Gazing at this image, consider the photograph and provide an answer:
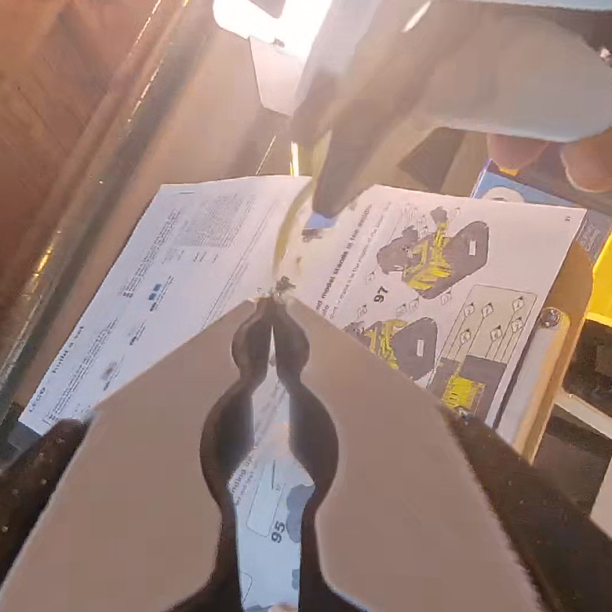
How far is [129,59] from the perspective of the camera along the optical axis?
450.5 centimetres

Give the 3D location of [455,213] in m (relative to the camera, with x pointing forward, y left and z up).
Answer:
(0.433, -0.097, 0.059)

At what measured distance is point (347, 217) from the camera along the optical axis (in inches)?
18.88

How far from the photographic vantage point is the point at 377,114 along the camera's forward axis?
0.16 m

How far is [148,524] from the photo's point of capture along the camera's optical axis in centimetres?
7.6

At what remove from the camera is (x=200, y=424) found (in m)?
0.09

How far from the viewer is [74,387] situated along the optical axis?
1.832ft

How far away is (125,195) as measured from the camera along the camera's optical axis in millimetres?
3628

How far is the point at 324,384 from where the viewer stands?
104mm

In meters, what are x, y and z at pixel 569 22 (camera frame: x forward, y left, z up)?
(0.172, -0.066, 0.071)

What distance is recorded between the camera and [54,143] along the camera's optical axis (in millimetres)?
4185

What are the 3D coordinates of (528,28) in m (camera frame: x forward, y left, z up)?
(0.171, -0.056, 0.070)
